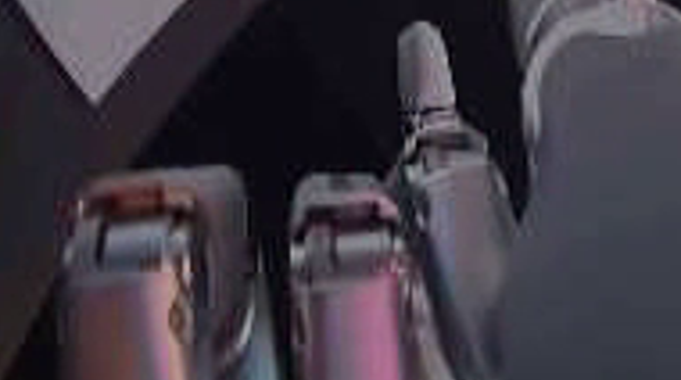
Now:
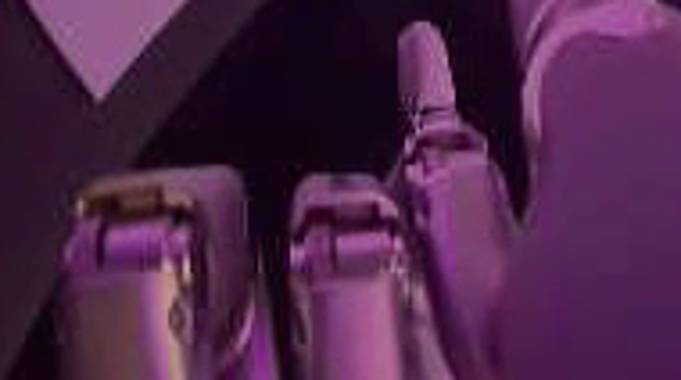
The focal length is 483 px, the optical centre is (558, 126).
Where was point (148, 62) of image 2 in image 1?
[145, 64]
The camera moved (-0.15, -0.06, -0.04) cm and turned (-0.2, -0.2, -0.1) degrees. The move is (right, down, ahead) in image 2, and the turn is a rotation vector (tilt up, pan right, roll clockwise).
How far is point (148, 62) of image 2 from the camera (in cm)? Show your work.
Match in image 1: (145, 64)
Lens distortion: too large to triangulate
Estimated depth ≈ 20.5 cm
